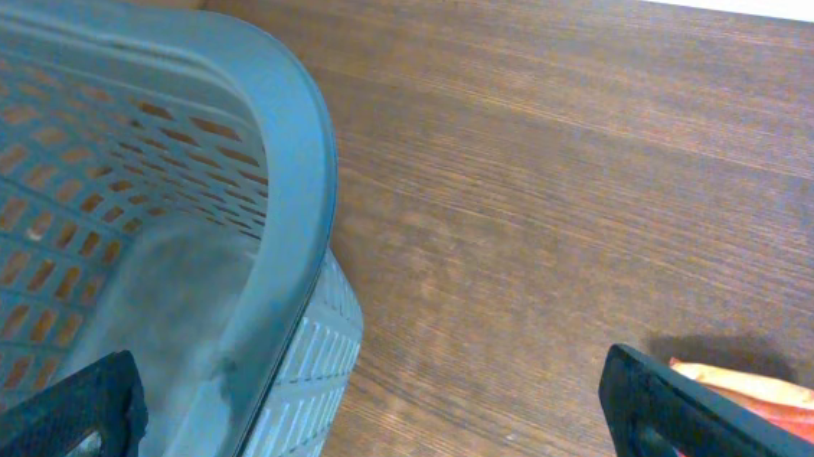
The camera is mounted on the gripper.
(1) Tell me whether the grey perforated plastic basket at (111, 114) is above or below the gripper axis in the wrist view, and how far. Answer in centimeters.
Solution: 1.0 cm up
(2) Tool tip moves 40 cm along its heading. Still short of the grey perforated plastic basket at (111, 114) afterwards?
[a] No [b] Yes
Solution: [a] No
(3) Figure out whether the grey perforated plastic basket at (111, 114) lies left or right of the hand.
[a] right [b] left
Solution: [b] left
